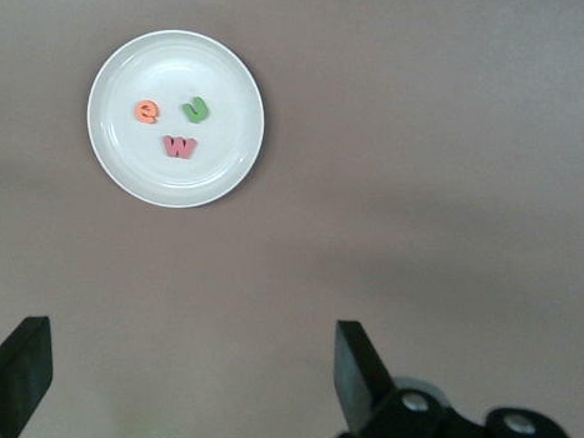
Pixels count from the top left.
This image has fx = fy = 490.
What's the z-distance of the beige plate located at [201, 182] from the camera? Give it in inches. 22.3
